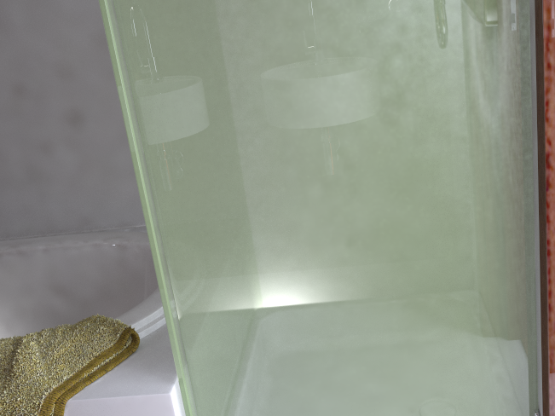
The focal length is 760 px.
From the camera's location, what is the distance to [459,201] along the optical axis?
4.70 ft

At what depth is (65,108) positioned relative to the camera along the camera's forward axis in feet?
8.15

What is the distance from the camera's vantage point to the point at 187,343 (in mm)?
1595

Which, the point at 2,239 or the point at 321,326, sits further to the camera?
the point at 2,239

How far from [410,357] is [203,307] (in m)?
0.44

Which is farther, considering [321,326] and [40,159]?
[40,159]

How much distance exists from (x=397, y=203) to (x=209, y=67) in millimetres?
436

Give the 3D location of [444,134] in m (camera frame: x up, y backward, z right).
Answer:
(0.14, -1.39, 0.31)

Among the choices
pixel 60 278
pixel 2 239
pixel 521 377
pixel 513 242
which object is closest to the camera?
pixel 513 242

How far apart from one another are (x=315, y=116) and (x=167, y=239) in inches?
15.4

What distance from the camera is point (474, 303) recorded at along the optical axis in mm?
1499

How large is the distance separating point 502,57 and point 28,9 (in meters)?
1.61

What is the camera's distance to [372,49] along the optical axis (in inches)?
53.2

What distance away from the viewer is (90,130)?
2.50m

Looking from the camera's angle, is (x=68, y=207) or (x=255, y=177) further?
(x=68, y=207)

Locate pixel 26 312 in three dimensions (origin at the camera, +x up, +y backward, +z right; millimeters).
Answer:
(-342, -2515, -822)

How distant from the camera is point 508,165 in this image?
1.40 meters

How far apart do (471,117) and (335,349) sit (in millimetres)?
551

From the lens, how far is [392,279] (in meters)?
1.50

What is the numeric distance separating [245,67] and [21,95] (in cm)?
134

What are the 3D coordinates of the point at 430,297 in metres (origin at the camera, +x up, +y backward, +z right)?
(-0.18, -1.50, 0.31)

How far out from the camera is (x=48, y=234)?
2644mm

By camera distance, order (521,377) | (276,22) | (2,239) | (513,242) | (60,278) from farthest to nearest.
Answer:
(2,239) > (60,278) > (521,377) > (513,242) > (276,22)
